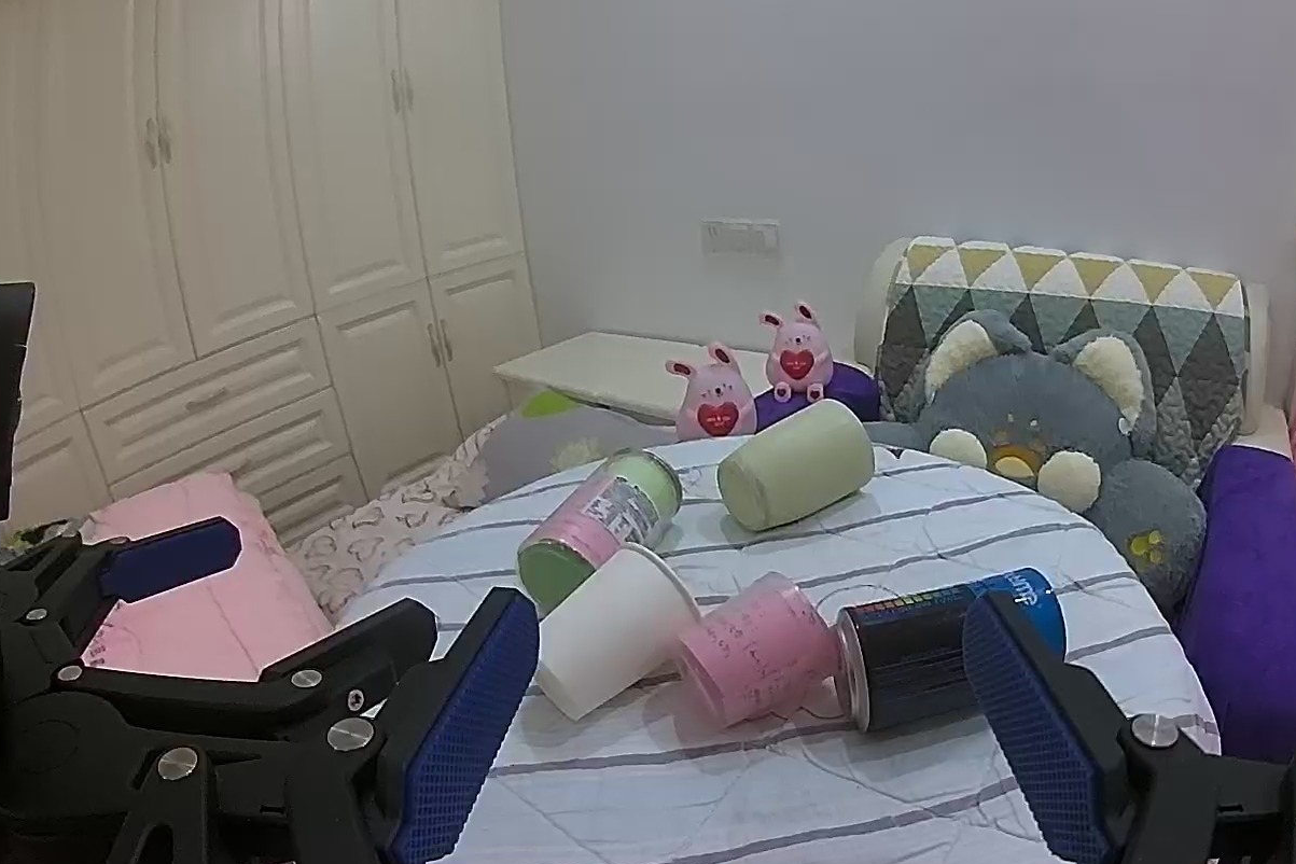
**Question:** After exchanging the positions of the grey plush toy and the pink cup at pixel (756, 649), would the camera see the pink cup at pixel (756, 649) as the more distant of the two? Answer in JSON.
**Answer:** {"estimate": "yes"}

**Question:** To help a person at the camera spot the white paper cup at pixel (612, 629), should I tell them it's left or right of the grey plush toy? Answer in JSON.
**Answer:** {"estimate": "left"}

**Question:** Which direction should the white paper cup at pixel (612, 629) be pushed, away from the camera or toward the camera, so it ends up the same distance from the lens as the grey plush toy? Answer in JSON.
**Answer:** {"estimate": "away from the camera"}

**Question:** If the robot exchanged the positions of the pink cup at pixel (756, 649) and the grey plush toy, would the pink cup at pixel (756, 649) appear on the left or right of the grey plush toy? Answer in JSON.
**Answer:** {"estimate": "right"}

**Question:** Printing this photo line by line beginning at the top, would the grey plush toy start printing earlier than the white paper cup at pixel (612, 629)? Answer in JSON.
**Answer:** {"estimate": "yes"}

